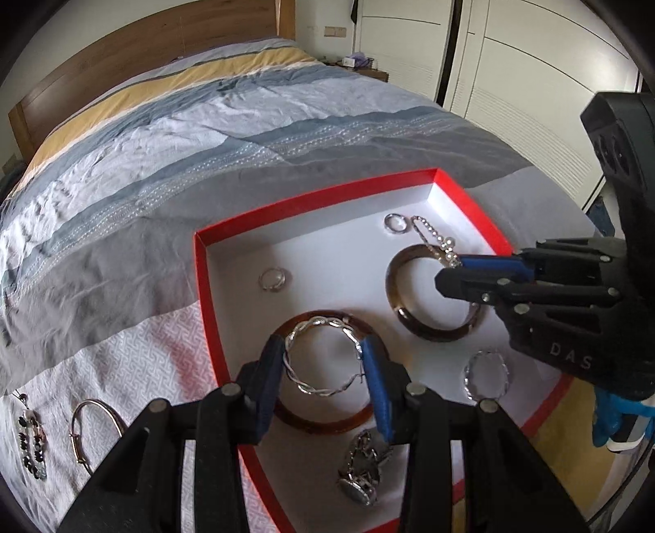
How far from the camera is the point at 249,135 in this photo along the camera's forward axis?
32.7 centimetres

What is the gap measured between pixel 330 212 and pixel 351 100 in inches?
16.92

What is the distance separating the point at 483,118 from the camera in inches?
34.27

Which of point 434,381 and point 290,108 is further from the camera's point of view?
point 290,108

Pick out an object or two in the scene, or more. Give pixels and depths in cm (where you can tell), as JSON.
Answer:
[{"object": "twisted silver wire bangle", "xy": [321, 356]}, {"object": "red-rimmed white tray", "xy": [204, 262], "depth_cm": 15.0}]

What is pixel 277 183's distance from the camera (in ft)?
0.809

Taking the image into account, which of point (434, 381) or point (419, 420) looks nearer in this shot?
point (419, 420)

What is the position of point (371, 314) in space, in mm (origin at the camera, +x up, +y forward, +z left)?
(-26, 165, -32)

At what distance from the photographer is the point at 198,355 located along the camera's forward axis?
0.144 metres

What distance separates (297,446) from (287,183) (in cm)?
23.2

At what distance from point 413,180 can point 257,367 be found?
18.6cm

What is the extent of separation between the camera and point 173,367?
13.7 cm

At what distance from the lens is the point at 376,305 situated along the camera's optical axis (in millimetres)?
168

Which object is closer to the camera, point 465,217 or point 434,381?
point 434,381

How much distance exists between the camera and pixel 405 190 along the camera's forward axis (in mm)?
201

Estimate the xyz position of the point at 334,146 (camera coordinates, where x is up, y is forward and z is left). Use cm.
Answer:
(17.1, 30.1, -1.3)

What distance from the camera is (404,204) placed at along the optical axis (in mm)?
214

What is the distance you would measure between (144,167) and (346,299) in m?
0.382
